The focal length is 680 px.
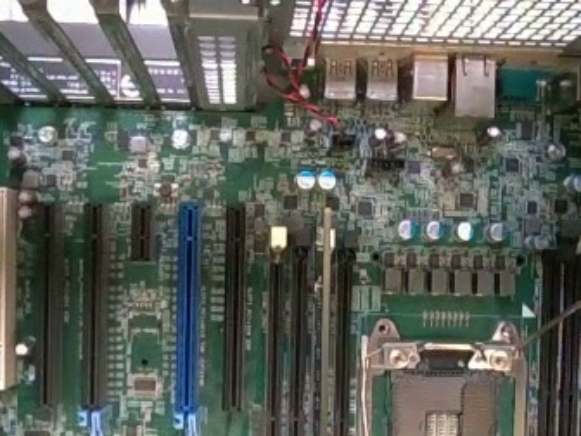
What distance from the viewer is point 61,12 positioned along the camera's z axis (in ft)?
0.67

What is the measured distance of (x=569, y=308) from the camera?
309 mm

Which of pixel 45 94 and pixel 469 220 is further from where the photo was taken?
pixel 469 220

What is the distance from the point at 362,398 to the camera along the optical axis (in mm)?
301

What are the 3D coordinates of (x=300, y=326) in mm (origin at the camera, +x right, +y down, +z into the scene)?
(4, 49, 302)

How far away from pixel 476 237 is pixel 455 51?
0.272 feet

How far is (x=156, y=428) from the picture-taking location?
295 mm

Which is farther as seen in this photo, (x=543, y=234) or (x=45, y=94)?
(x=543, y=234)

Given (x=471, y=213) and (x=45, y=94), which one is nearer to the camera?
(x=45, y=94)

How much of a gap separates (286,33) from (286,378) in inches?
5.70

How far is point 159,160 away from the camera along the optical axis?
0.31 m

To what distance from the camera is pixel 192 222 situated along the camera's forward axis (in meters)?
0.29

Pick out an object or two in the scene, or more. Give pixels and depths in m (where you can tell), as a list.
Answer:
- ram (325, 341)
- socket (440, 433): 0.303 m

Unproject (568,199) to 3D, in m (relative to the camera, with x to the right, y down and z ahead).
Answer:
(0.127, -0.008, 0.318)

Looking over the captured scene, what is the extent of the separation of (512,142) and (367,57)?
80 mm

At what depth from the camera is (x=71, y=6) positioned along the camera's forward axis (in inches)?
8.01

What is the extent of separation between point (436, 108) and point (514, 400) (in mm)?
136

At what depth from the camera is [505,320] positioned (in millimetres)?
311
